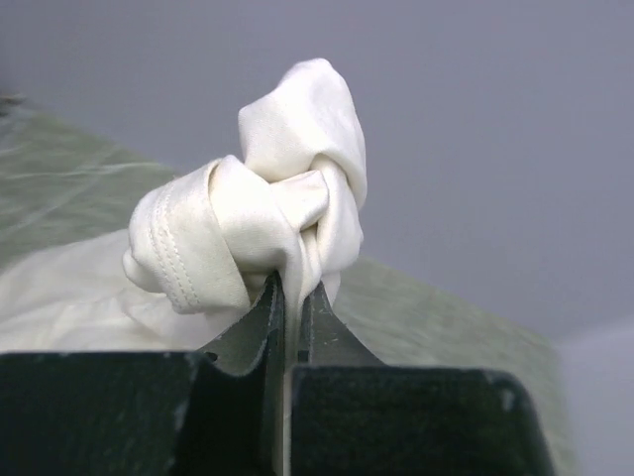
Q1. If I'm looking through this camera, how far away is point column 239, row 25 in inches? Roughly is fine. Answer in JSON.
A1. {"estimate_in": 17}

Q2. What's the z-distance of point column 91, row 235 from the camera in inches? Roughly is fine. Answer in JSON.
A2. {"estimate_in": 21}

Q3. Tell me the distance between point column 612, row 159 and point column 276, row 355. In inches, please. Roughly is fine. Answer in JSON.
A3. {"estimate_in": 23}

Q4. What's the range from the camera to point column 599, row 160 in inches? Roughly is fine. Answer in JSON.
A4. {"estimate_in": 20}

